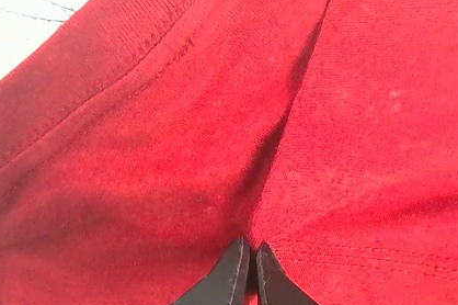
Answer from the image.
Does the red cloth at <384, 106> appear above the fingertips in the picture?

yes

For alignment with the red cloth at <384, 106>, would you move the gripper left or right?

right

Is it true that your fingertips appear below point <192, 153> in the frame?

yes

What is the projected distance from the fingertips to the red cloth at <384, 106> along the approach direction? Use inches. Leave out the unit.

1.2

